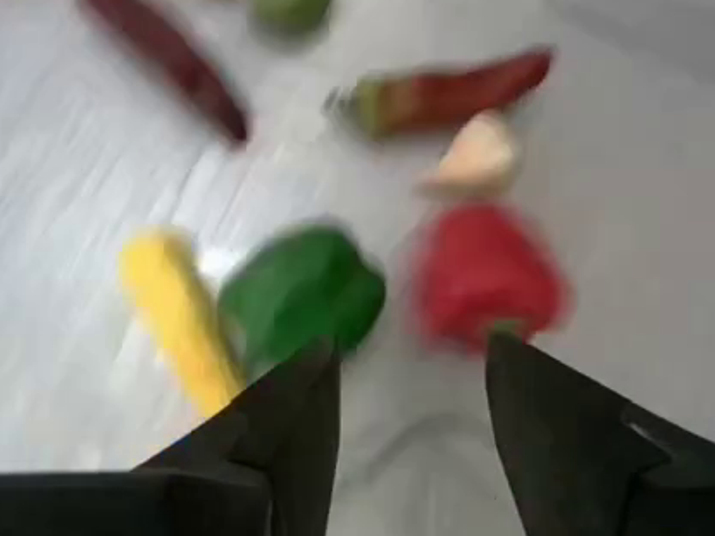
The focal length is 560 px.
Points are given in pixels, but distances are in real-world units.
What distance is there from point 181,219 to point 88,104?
93 mm

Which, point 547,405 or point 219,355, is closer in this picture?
point 547,405

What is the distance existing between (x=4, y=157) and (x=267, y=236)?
0.166 m

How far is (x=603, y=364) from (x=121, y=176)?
0.329 m

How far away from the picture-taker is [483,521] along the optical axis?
34.3 cm

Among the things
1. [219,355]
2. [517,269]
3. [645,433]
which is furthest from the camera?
[219,355]

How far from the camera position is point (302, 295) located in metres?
0.273

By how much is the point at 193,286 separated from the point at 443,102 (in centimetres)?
18.2

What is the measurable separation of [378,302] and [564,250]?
0.151m

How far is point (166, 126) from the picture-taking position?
348 mm

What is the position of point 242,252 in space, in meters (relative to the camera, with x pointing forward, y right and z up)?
(0.346, -0.071, 0.010)

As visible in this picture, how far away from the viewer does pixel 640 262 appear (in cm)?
37.1

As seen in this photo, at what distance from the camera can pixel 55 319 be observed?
1.086ft

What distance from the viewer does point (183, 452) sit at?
0.205ft

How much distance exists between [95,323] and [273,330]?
0.424 ft

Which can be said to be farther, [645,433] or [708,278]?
[708,278]

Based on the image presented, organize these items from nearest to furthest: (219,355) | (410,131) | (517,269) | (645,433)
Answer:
1. (645,433)
2. (517,269)
3. (219,355)
4. (410,131)

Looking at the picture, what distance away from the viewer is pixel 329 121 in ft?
1.179

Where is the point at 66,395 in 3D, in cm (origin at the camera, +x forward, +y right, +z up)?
(32.7, -17.1, -7.5)

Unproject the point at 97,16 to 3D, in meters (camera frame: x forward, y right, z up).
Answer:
(0.329, -0.155, 0.150)

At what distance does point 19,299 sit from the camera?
330 mm

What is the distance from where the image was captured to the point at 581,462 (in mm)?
68

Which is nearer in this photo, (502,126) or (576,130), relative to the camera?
(502,126)
